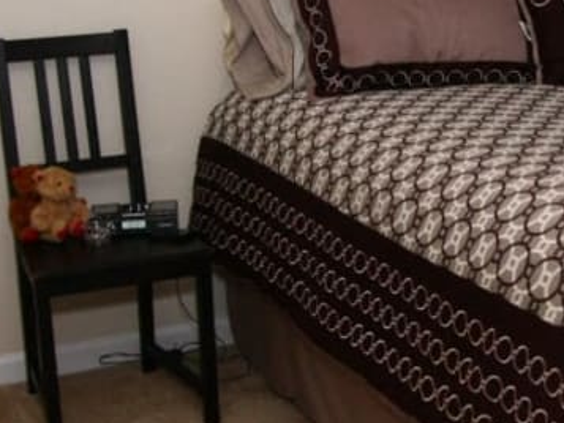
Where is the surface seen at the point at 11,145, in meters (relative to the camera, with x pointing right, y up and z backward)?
(-0.63, 0.16, -3.25)

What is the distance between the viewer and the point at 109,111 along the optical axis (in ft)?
11.2

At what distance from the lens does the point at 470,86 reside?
3118 millimetres

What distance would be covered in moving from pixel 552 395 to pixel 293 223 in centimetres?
105

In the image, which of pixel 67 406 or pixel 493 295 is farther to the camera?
pixel 67 406

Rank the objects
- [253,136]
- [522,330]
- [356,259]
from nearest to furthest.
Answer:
[522,330] < [356,259] < [253,136]

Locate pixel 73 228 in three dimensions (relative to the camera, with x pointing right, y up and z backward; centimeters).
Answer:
(-47, -4, -309)

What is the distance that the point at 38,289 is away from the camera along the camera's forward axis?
9.49 feet

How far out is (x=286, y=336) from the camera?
3.09 meters

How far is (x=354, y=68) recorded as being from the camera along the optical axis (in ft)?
10.2

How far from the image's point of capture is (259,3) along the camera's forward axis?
128 inches

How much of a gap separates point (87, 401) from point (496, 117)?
4.13 ft

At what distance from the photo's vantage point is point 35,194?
312 centimetres

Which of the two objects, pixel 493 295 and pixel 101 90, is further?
pixel 101 90

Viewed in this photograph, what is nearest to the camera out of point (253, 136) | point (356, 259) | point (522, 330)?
point (522, 330)

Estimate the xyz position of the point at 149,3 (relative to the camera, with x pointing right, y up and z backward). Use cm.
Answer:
(-33, 52, -338)

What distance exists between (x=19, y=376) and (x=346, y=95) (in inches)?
44.1

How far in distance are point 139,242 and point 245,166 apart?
30 cm

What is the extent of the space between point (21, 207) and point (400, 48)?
945 mm

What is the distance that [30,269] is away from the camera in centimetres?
294

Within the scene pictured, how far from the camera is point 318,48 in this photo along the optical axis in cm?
312

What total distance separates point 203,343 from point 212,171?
479 mm

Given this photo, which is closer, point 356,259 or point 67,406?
point 356,259
